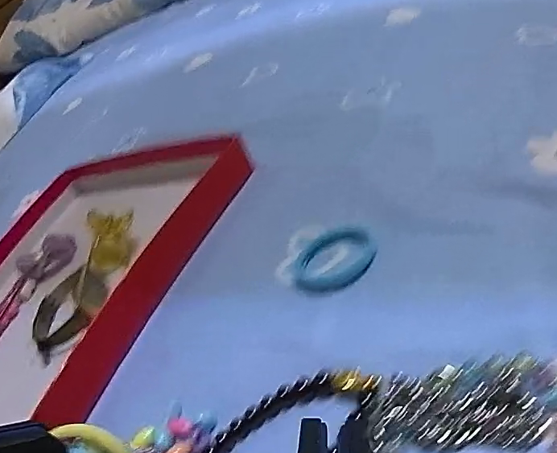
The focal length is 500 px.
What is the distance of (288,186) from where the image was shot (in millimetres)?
289

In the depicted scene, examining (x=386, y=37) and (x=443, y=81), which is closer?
(x=443, y=81)

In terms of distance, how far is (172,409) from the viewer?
0.196 metres

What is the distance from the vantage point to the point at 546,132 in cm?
23.7

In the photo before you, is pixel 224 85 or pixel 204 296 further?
pixel 224 85

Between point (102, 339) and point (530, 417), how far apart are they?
18.7 centimetres

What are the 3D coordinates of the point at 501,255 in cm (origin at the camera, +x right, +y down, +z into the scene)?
(9.2, 1.0, 19.0)

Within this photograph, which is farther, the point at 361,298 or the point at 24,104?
the point at 24,104

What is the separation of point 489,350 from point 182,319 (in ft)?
0.478

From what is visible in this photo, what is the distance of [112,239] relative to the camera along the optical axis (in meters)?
0.295

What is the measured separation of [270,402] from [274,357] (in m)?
0.022

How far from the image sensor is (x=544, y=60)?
0.945 ft

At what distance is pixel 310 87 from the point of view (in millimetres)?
379

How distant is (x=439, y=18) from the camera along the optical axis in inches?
15.47

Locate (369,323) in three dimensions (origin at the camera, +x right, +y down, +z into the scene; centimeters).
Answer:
(3.6, 3.8, 19.2)

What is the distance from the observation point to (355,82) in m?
0.355

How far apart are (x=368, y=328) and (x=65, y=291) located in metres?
0.206

